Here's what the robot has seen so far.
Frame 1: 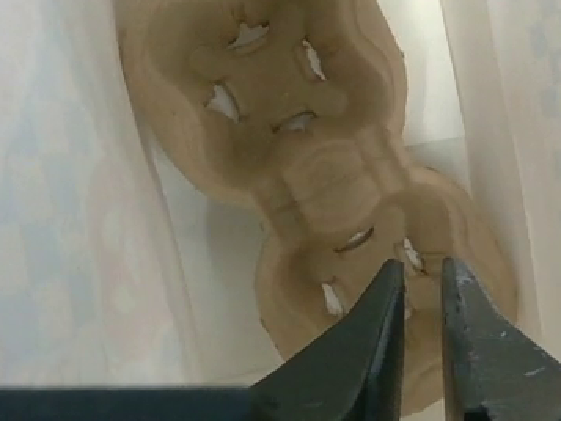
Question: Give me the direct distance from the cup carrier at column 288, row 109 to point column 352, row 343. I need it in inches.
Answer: Approximately 9 inches

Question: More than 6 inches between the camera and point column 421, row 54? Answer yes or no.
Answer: Yes

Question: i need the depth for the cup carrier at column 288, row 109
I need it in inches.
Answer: Approximately 12 inches

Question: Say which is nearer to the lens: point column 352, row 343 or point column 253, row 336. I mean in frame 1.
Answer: Point column 352, row 343

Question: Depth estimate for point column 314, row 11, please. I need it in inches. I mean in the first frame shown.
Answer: Approximately 12 inches

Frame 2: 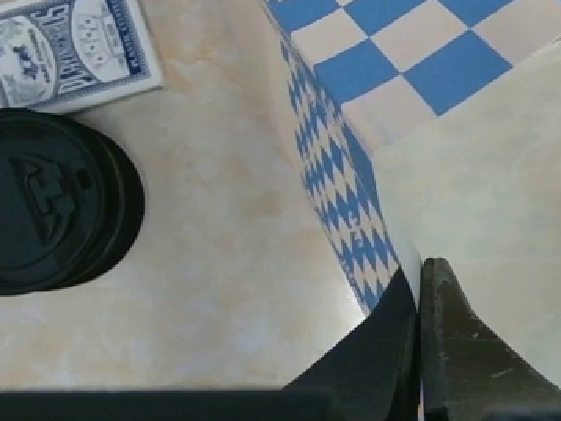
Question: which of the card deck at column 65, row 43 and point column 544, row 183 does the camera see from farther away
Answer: The card deck at column 65, row 43

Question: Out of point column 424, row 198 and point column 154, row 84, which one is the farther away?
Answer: Point column 154, row 84

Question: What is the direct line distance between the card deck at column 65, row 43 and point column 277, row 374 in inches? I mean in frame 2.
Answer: Approximately 9 inches

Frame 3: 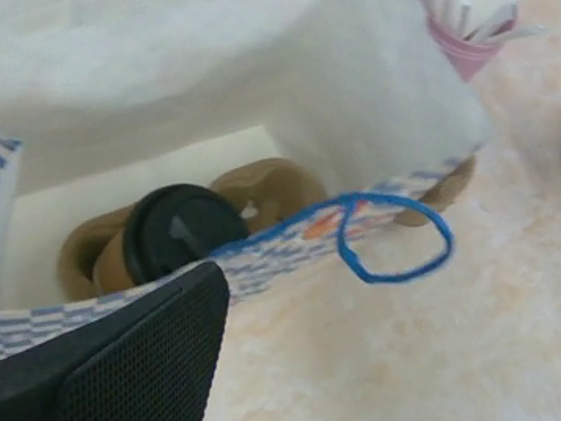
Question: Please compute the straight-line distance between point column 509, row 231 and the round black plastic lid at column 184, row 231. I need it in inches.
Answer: Approximately 15 inches

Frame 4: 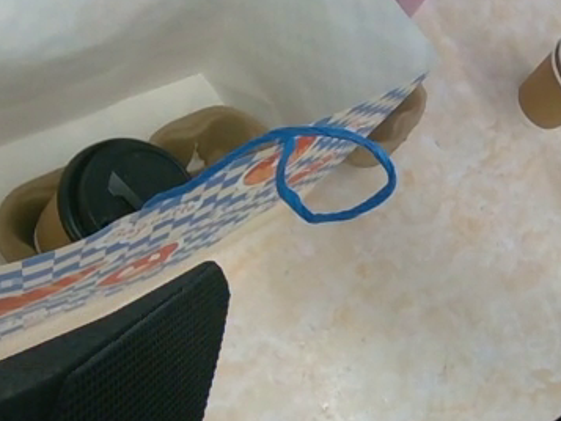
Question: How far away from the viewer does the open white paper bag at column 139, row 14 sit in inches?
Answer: Approximately 18 inches

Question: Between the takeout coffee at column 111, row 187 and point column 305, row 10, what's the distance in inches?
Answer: Approximately 6 inches

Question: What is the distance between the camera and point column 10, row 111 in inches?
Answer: Approximately 20 inches

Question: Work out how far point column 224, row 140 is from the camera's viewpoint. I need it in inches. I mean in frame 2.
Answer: Approximately 16 inches

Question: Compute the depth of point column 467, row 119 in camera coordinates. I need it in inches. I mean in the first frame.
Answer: Approximately 13 inches

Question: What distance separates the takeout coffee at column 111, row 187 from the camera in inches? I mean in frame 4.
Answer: Approximately 18 inches

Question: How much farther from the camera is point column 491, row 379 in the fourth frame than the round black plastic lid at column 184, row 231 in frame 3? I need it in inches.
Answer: 6 inches

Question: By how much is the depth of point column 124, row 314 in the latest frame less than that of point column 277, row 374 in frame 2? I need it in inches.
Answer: 12 inches

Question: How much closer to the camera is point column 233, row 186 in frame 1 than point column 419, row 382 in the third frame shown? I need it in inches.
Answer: 12 inches

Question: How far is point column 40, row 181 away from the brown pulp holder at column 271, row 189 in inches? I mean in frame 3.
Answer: Approximately 7 inches

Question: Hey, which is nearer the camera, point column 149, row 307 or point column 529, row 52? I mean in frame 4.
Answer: Point column 149, row 307

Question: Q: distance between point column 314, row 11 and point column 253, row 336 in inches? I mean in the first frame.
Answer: Approximately 6 inches

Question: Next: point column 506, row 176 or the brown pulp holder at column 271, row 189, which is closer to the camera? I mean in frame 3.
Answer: The brown pulp holder at column 271, row 189

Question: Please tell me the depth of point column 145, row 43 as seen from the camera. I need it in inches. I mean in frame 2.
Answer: Approximately 16 inches

